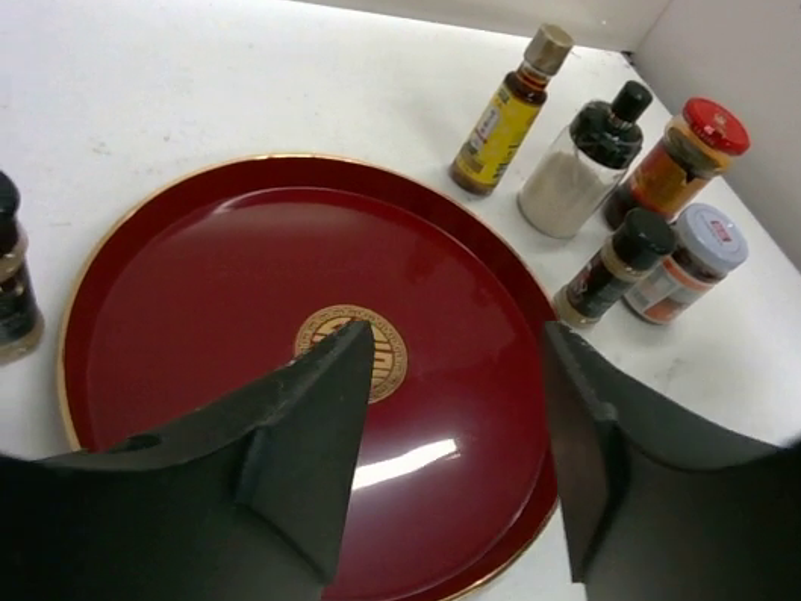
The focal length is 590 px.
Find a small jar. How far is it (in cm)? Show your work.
Location: (712, 246)
Edge pixels: (636, 313), (729, 220)
Span in pixels = √((729 - 636)² + (313 - 220)²) = 132 px
True span ≈ 10.7 cm
Depth = focal length × true span / span in pixels = 590 × 10.7 / 132 = 47.8 cm
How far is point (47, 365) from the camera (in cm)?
29.5
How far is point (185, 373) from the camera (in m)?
0.318
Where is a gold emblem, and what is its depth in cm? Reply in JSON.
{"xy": [388, 344], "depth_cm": 38.4}
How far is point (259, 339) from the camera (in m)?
0.349
